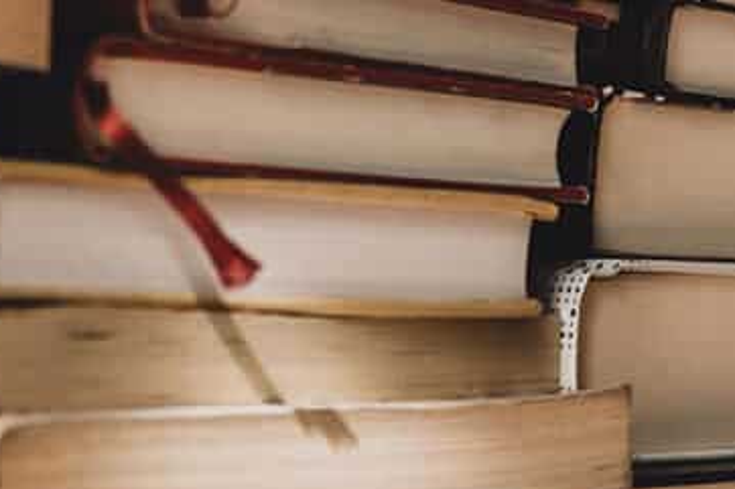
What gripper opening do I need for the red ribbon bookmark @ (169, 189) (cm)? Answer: approximately 0.5 cm
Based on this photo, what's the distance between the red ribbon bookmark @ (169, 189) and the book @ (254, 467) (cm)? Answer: approximately 5.4 cm
